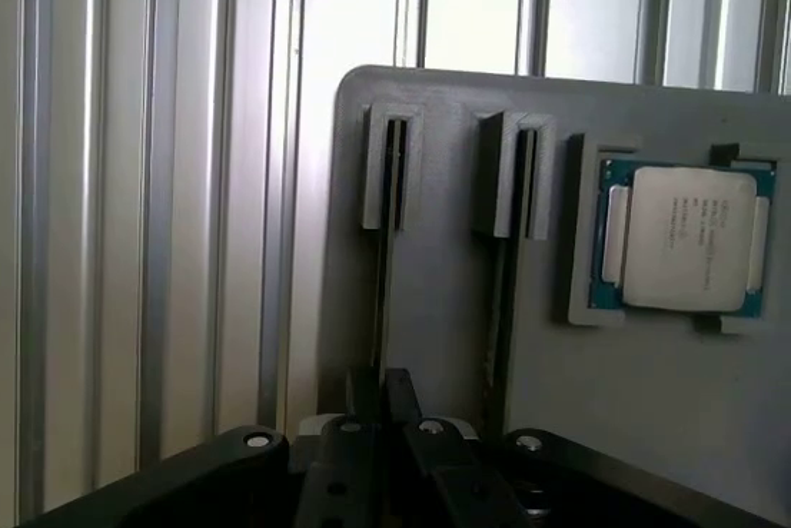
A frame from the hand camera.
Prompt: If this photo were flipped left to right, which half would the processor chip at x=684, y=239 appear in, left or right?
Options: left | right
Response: left

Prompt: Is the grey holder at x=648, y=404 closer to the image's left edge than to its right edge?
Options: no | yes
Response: no

